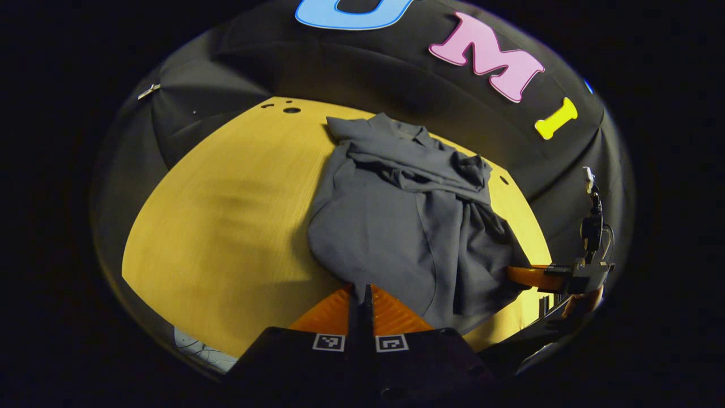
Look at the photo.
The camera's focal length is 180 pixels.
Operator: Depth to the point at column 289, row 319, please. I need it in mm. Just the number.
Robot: 139
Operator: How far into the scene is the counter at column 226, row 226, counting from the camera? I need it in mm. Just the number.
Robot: 184
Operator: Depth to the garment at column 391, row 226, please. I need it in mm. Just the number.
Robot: 242
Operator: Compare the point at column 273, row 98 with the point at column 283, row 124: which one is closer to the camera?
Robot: point at column 283, row 124
